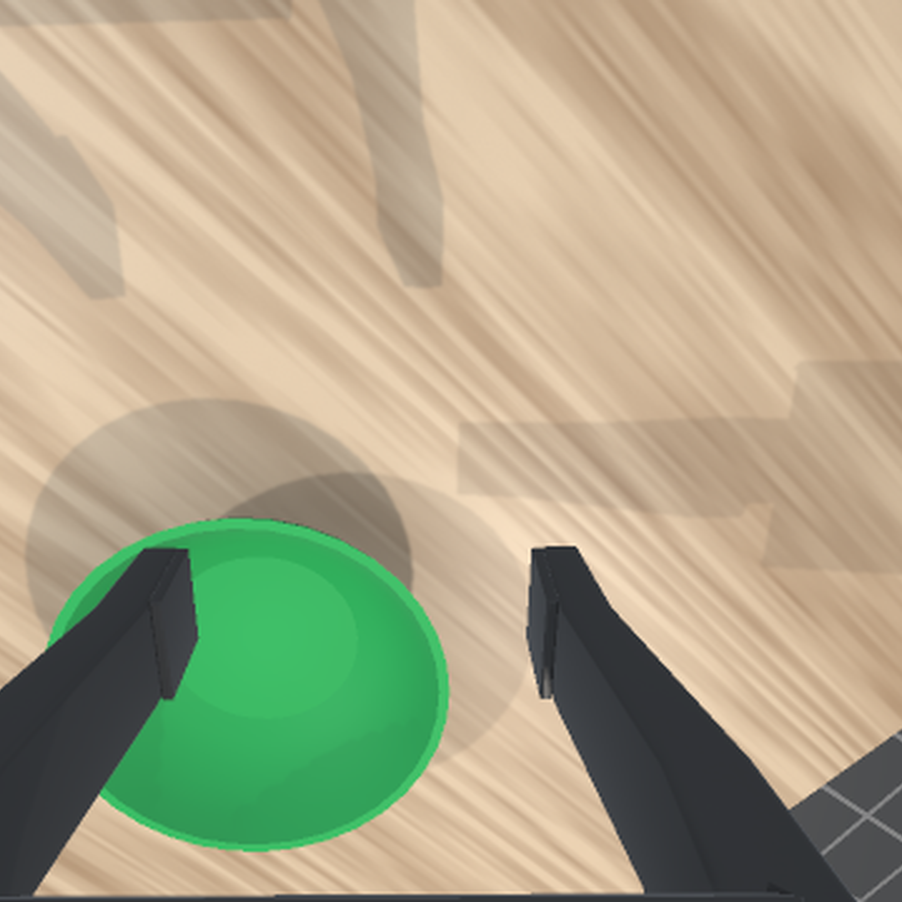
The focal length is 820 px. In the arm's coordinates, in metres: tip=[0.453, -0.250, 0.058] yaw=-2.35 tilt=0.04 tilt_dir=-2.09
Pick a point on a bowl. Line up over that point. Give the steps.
Bowl: pixel (279, 690)
Spot straight below the gripper: (366, 452)
Offset right in the image ≈ -0.029 m
Offset up in the image ≈ -0.080 m
Image right, in the arm's axes = (cos(yaw), sin(yaw)) = (cos(-2.35), sin(-2.35)) = (-0.703, -0.711)
Image up, in the arm's axes = (-sin(yaw), cos(yaw)) = (0.711, -0.703)
Move = offset right × image right + offset up × image up = -0.029 × (-0.703, -0.711) + (-0.080) × (0.711, -0.703) = (-0.036, 0.077) m
New position = tip + move = (0.453, -0.250) + (-0.036, 0.077) = (0.417, -0.173) m
Distance to move = √((-0.036)² + 0.077²) = 0.085 m
Lined up to begin with (within 0.02 m)? 0.085 ≥ 0.02, so no
